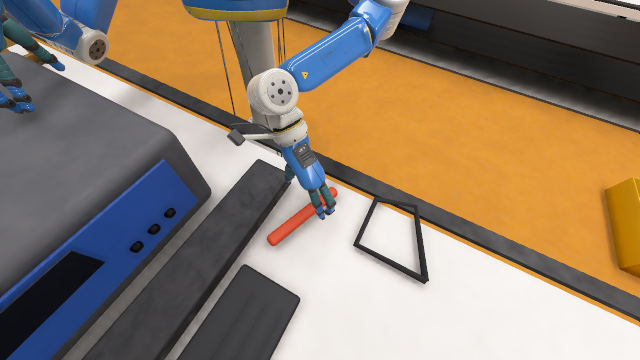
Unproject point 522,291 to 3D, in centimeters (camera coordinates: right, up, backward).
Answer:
(46.1, -25.4, -53.4)

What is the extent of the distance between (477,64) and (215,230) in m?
3.045

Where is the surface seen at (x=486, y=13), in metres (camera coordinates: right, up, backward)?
(1.463, 1.463, -2.058)

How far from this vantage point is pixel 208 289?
0.467m

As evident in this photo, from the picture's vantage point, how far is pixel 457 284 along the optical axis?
53.4cm

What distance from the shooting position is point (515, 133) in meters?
1.935

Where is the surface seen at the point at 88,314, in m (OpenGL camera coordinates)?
(-0.411, -0.239, -0.416)

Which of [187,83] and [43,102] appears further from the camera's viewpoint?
[187,83]

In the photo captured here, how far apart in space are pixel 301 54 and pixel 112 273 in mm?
511

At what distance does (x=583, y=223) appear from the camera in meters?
1.516

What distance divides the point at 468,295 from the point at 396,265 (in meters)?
0.171

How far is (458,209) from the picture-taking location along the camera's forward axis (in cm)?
152.0

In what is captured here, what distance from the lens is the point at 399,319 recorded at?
0.490 metres

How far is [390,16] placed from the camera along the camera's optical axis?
45.5 cm

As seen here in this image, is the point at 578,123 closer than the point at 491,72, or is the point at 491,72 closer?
the point at 578,123

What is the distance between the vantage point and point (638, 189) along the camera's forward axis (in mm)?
1564

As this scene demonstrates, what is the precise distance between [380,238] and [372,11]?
1.594 feet

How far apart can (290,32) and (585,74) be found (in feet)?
9.229

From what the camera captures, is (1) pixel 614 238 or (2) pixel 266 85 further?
(1) pixel 614 238

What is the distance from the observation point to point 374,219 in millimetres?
609

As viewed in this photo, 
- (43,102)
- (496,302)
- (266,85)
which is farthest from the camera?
(496,302)

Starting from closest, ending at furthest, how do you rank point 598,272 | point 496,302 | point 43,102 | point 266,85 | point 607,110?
point 266,85
point 43,102
point 496,302
point 598,272
point 607,110

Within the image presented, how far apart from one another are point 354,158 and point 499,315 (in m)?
1.283
